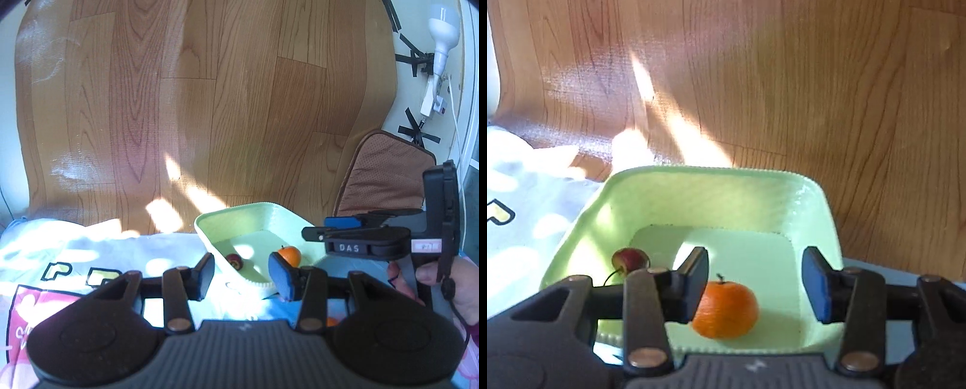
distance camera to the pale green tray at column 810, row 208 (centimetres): 27
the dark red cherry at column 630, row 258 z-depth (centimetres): 25
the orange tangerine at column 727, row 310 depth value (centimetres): 19
